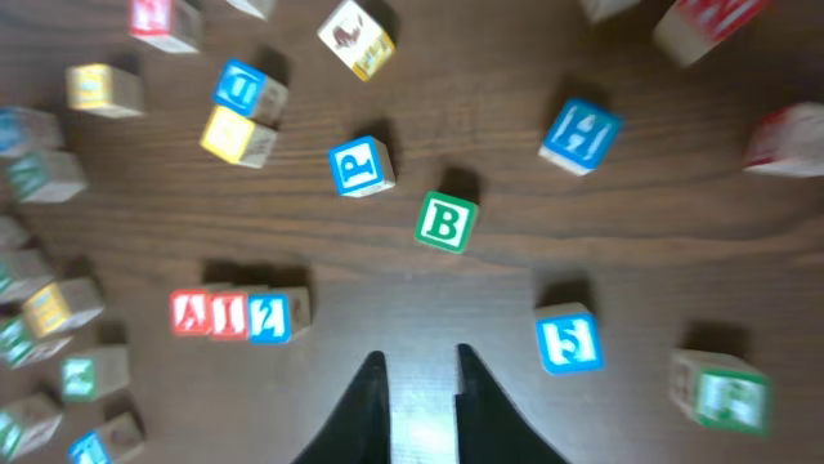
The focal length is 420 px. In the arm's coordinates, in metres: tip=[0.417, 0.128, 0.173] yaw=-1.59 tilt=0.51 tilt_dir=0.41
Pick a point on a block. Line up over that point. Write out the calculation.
Block: at (585, 129)
Where the gripper would land: (472, 293)
Gap right in the picture ≈ 0.062 m
Gap up in the picture ≈ 0.091 m
Picture right, in the arm's axes = (cos(yaw), sin(yaw)) = (cos(-1.59), sin(-1.59)) = (-0.019, -1.000)
Picture up, in the arm's axes = (-sin(yaw), cos(yaw)) = (1.000, -0.019)
Move = gap right · picture right + gap up · picture up = 0.062 · (-0.019, -1.000) + 0.091 · (1.000, -0.019) = (0.090, -0.064) m
Target = tip + move = (0.417, 0.128) + (0.090, -0.064) = (0.507, 0.064) m
Distance to move = √(0.090² + (-0.064)²) = 0.110 m
Lined up before the move (within 0.02 m)? 0.110 ≥ 0.02, so no
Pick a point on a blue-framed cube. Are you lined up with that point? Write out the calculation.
Blue-framed cube: at (358, 159)
Where the gripper would land: (472, 293)
Gap right in the picture ≈ -0.064 m
Gap up in the picture ≈ 0.081 m
Picture right, in the arm's axes = (cos(yaw), sin(yaw)) = (cos(-1.59), sin(-1.59)) = (-0.019, -1.000)
Picture up, in the arm's axes = (-sin(yaw), cos(yaw)) = (1.000, -0.019)
Move = gap right · picture right + gap up · picture up = -0.064 · (-0.019, -1.000) + 0.081 · (1.000, -0.019) = (0.082, 0.062) m
Target = tip + move = (0.417, 0.128) + (0.082, 0.062) = (0.499, 0.190) m
Distance to move = √(0.082² + 0.062²) = 0.103 m
Lined up (within 0.02 m)? 0.103 ≥ 0.02, so no
